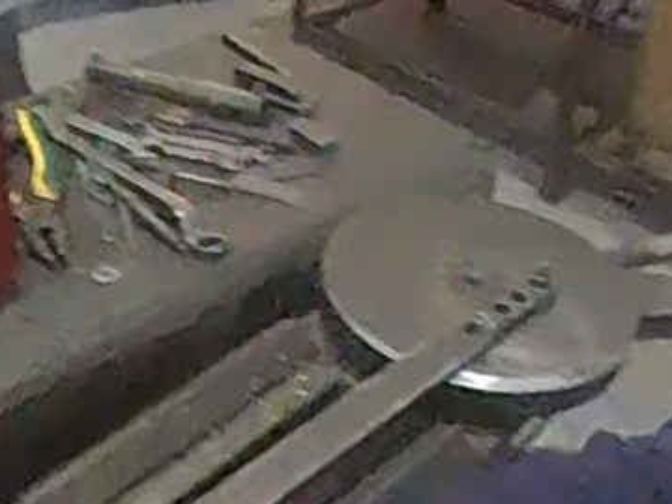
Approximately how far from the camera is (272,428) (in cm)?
65.2

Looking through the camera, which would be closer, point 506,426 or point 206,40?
point 506,426

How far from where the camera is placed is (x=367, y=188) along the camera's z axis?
849 mm

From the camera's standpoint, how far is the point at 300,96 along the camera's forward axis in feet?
3.139

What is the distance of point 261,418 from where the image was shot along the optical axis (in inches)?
25.84

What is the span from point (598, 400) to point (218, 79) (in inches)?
19.33

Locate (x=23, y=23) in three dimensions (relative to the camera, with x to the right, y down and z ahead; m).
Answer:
(-0.293, -0.216, 0.972)

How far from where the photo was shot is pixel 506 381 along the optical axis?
0.648 meters

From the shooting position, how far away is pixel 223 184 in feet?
2.776

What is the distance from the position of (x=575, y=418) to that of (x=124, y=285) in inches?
12.07

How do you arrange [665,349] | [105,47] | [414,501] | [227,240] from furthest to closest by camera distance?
[105,47]
[227,240]
[665,349]
[414,501]

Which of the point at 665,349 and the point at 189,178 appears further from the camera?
the point at 189,178

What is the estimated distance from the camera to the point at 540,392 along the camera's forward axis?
2.116ft

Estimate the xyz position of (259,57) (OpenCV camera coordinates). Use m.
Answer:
(-0.073, -0.186, 1.022)

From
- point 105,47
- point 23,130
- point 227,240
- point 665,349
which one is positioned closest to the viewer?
point 665,349

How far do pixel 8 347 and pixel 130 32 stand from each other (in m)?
0.443

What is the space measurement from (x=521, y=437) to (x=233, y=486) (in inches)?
6.59

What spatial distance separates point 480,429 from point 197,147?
0.384 metres

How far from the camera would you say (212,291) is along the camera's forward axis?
75.3 cm

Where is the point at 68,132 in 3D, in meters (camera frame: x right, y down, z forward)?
(-0.227, -0.102, 0.891)

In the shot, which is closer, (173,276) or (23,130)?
(173,276)

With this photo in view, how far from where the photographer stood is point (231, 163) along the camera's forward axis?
0.878 m

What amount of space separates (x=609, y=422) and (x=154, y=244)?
0.328 metres
